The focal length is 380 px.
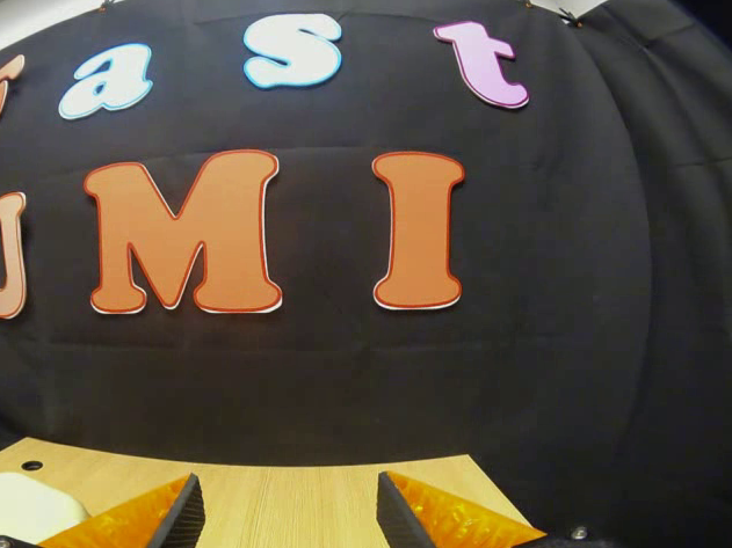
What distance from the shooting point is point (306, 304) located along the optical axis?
63.0 centimetres

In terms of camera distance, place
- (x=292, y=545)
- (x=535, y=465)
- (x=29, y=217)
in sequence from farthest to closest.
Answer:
(x=535, y=465) > (x=29, y=217) > (x=292, y=545)

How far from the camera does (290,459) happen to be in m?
0.669

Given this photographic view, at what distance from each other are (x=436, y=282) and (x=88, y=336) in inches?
26.59

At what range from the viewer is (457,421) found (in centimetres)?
71.4

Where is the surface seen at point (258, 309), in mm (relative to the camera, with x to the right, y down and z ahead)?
(-183, 69, 615)

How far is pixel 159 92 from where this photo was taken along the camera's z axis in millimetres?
549

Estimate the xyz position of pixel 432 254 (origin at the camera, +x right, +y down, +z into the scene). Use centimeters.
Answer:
(11.8, -4.1, 65.8)

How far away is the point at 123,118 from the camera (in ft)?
1.771

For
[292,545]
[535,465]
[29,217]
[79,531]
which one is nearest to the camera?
[79,531]

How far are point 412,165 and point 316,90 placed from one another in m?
0.226

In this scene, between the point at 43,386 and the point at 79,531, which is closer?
the point at 79,531

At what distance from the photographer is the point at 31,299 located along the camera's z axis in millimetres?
535

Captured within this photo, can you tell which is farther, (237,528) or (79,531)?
(237,528)

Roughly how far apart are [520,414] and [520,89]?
0.788 metres

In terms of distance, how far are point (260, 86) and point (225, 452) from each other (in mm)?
818

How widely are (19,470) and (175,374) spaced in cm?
49.3

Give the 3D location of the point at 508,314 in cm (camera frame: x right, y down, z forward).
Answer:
(28.6, 8.1, 70.0)

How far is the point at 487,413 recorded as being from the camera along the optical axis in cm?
72.3

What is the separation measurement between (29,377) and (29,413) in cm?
12.5

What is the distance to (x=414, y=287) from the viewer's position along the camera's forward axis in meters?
0.659

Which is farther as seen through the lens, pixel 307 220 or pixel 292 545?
pixel 307 220

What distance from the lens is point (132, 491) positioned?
488 millimetres
